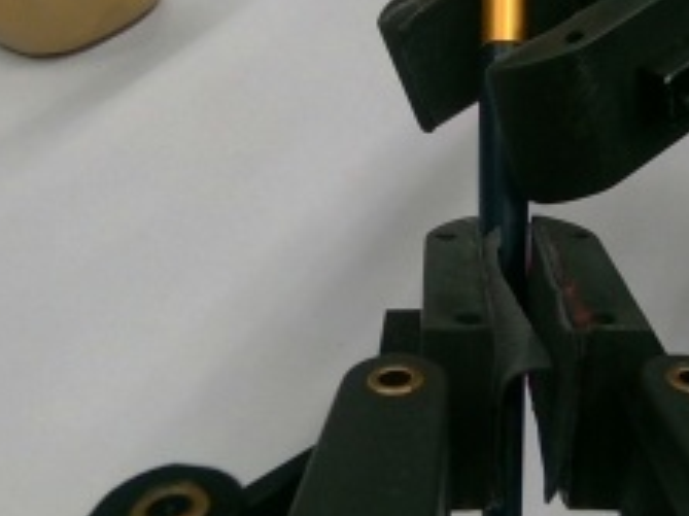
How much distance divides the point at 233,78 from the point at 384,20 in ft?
0.64

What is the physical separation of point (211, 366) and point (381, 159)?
4.20 inches

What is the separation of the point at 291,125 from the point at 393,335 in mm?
210

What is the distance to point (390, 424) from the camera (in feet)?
0.21

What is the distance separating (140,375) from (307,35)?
7.27 inches

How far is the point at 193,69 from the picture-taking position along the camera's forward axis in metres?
0.31

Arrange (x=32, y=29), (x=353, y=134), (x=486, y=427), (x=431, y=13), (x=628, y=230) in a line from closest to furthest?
(x=486, y=427)
(x=431, y=13)
(x=628, y=230)
(x=353, y=134)
(x=32, y=29)

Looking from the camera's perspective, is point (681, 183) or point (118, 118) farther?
point (118, 118)

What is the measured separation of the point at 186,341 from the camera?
8.64 inches

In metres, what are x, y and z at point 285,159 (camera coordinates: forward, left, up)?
(0.270, 0.022, 0.039)

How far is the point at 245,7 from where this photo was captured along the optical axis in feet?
1.11

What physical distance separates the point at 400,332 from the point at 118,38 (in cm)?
28.5

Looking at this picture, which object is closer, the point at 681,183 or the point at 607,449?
the point at 607,449

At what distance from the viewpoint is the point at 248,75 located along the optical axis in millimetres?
305

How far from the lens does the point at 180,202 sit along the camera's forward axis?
0.26m

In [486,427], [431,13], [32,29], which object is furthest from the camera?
[32,29]

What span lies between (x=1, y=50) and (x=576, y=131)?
307 mm

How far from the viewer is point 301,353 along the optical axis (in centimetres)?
21.5

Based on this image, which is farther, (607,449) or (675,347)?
(675,347)

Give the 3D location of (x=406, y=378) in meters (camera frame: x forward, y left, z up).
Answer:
(0.072, -0.007, -0.013)

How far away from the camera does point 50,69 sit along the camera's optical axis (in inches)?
12.24

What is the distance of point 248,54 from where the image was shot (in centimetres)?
31.5

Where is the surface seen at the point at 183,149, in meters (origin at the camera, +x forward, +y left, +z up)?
(0.275, 0.062, 0.043)
